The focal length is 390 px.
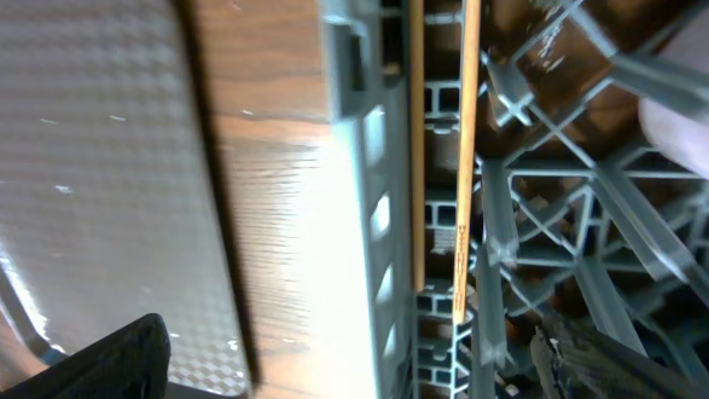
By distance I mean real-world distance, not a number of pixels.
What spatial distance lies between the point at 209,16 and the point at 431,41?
0.434ft

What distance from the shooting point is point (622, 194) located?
169 mm

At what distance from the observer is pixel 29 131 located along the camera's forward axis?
0.305 meters

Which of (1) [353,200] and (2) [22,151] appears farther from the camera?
(2) [22,151]

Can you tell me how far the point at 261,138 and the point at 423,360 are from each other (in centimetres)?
19.6

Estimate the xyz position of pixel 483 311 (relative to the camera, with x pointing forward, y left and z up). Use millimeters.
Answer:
(196, -64, -56)

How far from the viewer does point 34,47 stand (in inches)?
10.59

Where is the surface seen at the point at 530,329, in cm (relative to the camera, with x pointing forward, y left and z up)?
(25.7, -11.5, -8.5)

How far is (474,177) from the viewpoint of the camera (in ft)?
0.708

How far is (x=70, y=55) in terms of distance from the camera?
0.264 m

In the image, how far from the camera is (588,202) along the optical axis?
204mm

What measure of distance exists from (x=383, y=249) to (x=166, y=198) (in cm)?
20.2

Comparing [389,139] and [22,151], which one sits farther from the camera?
[22,151]

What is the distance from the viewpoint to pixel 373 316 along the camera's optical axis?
17.1 centimetres

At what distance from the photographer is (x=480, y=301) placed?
0.662 ft

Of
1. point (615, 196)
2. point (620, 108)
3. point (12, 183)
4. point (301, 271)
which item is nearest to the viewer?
point (615, 196)

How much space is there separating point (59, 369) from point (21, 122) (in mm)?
333

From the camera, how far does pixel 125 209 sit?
317mm

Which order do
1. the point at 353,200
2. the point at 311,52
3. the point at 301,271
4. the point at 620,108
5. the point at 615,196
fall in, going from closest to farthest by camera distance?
1. the point at 353,200
2. the point at 615,196
3. the point at 620,108
4. the point at 311,52
5. the point at 301,271

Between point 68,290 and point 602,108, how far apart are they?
479 mm

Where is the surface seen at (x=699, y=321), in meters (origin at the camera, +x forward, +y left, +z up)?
(0.220, -0.192, -0.067)

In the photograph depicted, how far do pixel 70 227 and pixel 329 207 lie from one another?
0.826 feet

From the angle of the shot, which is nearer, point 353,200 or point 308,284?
point 353,200
